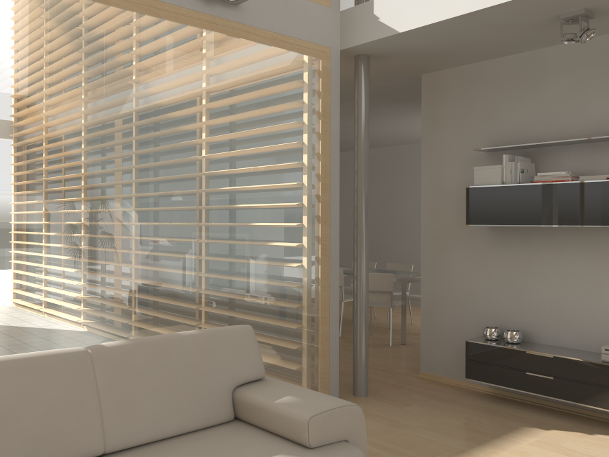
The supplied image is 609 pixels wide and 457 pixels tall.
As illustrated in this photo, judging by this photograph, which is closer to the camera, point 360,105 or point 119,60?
point 119,60

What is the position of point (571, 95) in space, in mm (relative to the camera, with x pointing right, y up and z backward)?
(1952, 976, -4485)

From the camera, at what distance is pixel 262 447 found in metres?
2.56

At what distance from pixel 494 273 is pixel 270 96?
7.55 ft

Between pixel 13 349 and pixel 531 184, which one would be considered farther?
pixel 531 184

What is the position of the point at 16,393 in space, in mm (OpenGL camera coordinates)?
(-1088, -623, -2280)

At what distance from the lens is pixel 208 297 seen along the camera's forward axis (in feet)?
12.8

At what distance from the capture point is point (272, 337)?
13.9 ft

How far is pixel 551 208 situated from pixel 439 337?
1603 mm

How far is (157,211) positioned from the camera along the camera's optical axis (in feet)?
11.9

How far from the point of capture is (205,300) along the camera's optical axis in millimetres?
3871

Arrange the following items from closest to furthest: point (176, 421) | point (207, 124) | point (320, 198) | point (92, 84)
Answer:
point (176, 421)
point (92, 84)
point (207, 124)
point (320, 198)

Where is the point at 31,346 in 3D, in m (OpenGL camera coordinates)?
(-1.42, -0.62, -3.14)

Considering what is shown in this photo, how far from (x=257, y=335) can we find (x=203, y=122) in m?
1.48

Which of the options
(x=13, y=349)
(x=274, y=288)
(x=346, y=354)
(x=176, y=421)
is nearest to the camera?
(x=176, y=421)

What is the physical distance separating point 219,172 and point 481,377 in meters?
2.54

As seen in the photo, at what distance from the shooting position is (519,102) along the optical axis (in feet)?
15.7

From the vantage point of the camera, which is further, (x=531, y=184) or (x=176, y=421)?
(x=531, y=184)

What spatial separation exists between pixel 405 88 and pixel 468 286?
2.11 meters

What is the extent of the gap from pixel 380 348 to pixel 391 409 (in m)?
2.16

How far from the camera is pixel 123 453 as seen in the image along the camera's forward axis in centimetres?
249

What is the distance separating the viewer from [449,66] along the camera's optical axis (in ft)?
17.0

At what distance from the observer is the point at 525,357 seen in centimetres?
444
